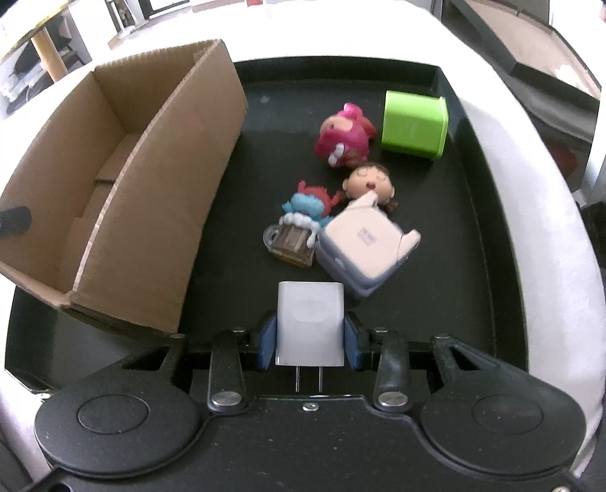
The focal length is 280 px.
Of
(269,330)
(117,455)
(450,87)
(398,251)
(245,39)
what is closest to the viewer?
(117,455)

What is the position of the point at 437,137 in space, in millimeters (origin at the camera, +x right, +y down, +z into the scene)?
(95, -84, 185)

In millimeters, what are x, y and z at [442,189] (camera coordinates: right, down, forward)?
(106, -48, 206)

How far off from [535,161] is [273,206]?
0.271m

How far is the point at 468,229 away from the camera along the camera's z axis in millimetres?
190

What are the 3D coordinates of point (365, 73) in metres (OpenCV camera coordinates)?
(0.059, -0.189, 0.257)

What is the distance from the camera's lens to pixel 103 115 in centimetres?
20.1

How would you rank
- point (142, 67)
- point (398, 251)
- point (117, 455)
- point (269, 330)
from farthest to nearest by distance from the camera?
point (142, 67)
point (398, 251)
point (269, 330)
point (117, 455)

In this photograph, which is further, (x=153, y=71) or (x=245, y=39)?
(x=245, y=39)

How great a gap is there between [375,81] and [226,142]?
18.6cm

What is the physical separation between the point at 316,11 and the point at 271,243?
0.520m

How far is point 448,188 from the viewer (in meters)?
0.206

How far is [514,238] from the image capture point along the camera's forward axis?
18.2 cm

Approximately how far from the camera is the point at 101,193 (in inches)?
8.28

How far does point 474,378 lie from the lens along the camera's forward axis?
0.058m

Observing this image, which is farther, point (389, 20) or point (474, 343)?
point (389, 20)

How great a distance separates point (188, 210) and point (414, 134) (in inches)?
6.60

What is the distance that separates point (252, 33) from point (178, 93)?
1.267ft

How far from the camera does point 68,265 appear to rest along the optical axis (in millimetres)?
179

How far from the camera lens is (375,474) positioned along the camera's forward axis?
0.118ft

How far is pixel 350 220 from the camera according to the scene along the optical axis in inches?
5.90

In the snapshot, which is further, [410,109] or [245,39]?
[245,39]

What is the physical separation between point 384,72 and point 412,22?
0.277 m
